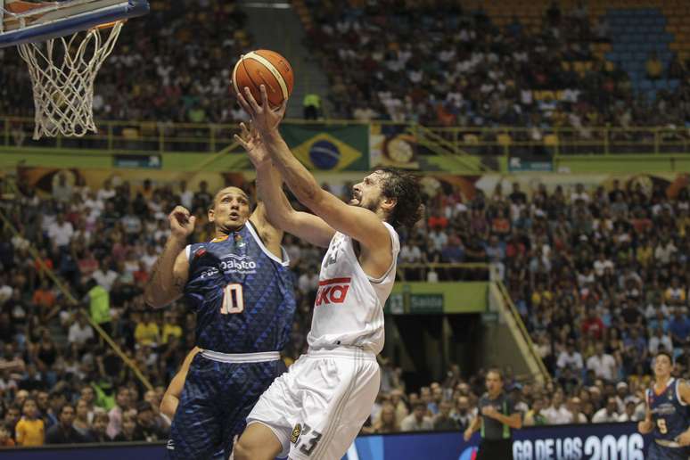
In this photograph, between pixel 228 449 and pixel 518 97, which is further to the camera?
pixel 518 97

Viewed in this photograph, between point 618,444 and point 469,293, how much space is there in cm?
791

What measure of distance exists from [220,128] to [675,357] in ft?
34.7

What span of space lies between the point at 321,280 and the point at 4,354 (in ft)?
32.7

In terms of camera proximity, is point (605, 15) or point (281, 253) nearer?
point (281, 253)

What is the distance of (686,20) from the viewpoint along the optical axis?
28172 millimetres

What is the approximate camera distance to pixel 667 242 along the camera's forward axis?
20.2 m

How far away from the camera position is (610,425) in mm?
11492

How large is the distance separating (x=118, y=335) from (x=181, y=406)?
32.1 feet

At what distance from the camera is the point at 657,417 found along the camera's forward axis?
9617 millimetres

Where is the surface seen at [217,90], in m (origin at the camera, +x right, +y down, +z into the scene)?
(-2.85, -3.13, 22.91)

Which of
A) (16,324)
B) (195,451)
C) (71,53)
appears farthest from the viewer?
(16,324)

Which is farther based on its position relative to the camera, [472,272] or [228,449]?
[472,272]

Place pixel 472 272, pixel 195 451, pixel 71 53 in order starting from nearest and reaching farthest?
pixel 195 451 < pixel 71 53 < pixel 472 272

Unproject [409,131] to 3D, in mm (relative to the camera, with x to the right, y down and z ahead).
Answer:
(1414, -2155, 22328)

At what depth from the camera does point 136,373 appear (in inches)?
564

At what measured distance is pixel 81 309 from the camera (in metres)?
15.5

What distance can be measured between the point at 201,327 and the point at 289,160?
1.68 metres

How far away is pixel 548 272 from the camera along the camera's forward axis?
19109mm

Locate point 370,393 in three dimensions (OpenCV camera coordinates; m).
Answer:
(0.13, 0.83, 5.20)

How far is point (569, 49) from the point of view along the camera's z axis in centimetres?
2675

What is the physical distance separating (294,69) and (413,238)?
7.22 meters

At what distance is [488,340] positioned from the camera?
19531mm
